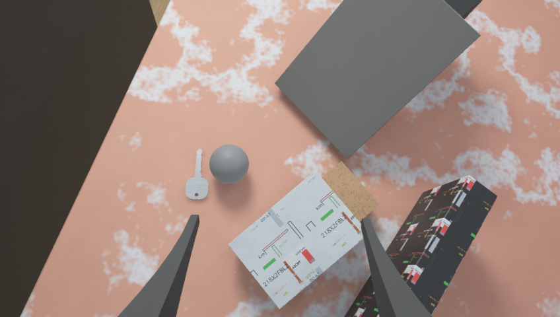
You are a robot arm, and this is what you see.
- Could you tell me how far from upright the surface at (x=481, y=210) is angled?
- Approx. 90 deg.
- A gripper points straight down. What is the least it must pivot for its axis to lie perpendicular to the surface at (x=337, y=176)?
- Approx. 0 deg.
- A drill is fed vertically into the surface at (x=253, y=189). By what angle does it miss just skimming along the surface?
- Approx. 90 deg.
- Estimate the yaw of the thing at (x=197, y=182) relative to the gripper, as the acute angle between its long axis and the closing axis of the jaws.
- Approx. 90 deg.
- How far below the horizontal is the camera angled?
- Approx. 73 deg.
